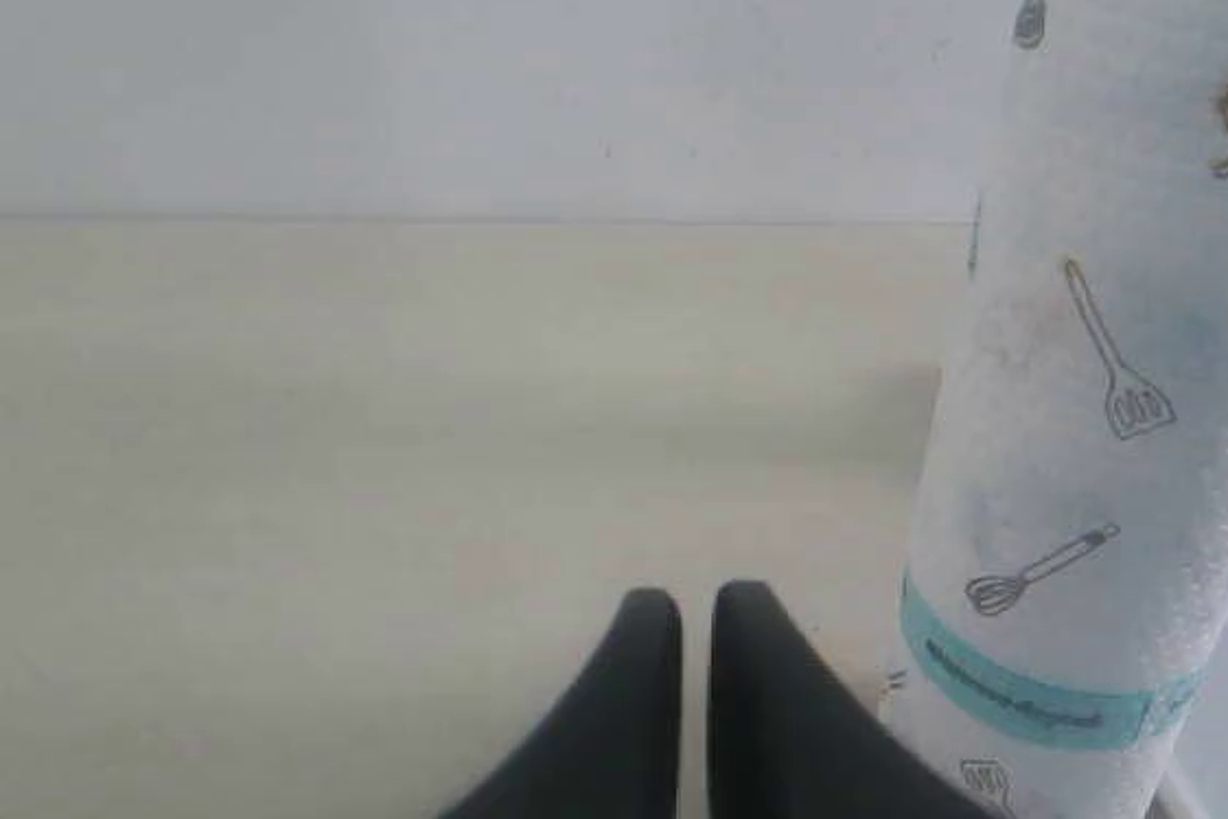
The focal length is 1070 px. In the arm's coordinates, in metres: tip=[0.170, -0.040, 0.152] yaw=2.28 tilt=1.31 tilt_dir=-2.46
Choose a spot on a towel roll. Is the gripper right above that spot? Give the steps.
Towel roll: at (1128, 408)
Spot straight below the gripper: below the image
Error right in the image: about 0.086 m
Error up in the image: about 0.099 m
Image right, in the arm's axes = (cos(yaw), sin(yaw)) = (cos(2.28), sin(2.28)) = (-0.651, 0.759)
Image up, in the arm's axes = (-sin(yaw), cos(yaw)) = (-0.759, -0.651)
Move = error right * image right + error up * image up = 0.086 * (-0.651, 0.759) + 0.099 * (-0.759, -0.651) = (-0.131, 0.001) m
New position = tip + move = (0.170, -0.040) + (-0.131, 0.001) = (0.039, -0.039) m
Length of the move = sqrt((-0.131)^2 + 0.001^2) = 0.131 m
Lined up (within 0.02 m)? 0.131 >= 0.02, so no
